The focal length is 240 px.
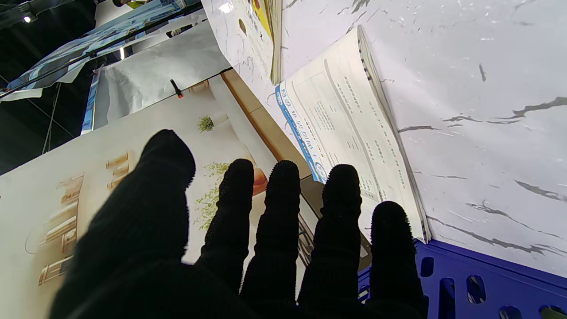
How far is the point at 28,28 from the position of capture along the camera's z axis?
3.982 metres

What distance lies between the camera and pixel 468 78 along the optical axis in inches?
5.16

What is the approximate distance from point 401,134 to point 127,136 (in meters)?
1.146

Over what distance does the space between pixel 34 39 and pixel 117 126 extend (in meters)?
4.885

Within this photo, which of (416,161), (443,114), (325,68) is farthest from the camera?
(325,68)

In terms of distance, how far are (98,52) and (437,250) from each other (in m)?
1.774

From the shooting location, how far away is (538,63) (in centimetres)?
10.1

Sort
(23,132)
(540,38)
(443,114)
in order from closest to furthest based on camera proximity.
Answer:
(540,38) < (443,114) < (23,132)

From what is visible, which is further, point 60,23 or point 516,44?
point 60,23

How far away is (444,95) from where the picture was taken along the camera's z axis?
0.493 ft

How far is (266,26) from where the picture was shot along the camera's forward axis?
35.9 centimetres

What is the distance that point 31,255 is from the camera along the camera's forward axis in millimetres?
777

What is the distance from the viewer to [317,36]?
25.0 centimetres

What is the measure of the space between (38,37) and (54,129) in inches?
70.82

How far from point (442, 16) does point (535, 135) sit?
76mm

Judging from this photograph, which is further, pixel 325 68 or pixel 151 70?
pixel 151 70

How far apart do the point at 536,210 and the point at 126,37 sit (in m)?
1.760

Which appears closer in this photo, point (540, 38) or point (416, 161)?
point (540, 38)

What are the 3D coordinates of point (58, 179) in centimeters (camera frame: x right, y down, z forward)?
(-88.6, 4.8, 98.4)

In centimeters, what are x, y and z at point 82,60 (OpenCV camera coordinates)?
(-111.3, -62.4, 138.8)

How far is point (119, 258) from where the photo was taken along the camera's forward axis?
56mm

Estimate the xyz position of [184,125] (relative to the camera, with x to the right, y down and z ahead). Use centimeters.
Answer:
(-37.7, -17.9, 102.4)

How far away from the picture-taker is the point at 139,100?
218.3 centimetres
